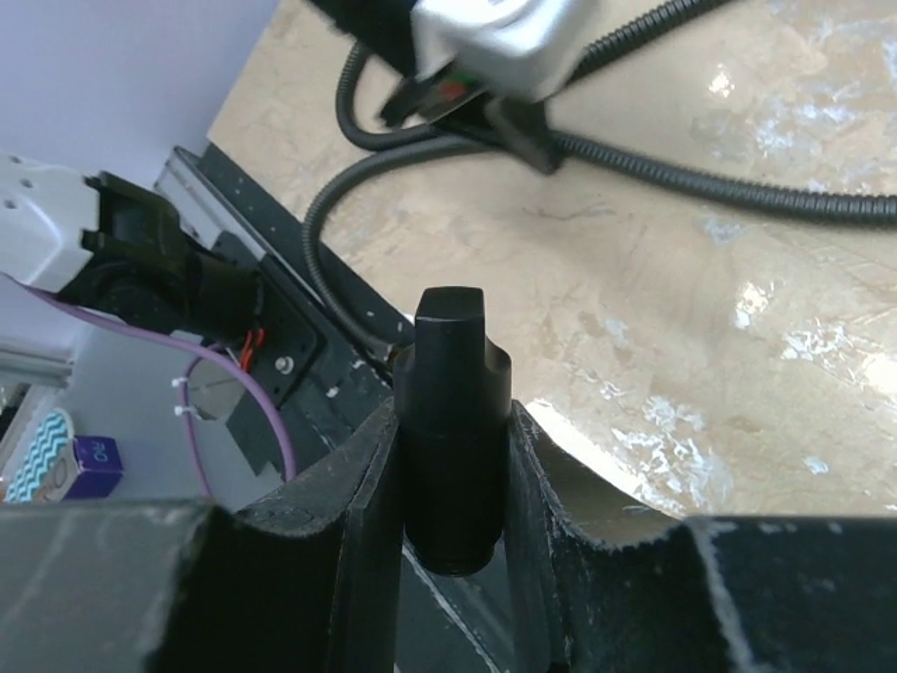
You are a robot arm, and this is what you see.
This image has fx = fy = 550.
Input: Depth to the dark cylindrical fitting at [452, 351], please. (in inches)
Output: Maybe 4.2 inches.
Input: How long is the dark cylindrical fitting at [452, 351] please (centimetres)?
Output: Roughly 6.6 centimetres.
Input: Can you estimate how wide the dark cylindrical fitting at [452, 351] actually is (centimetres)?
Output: My estimate is 2.2 centimetres.
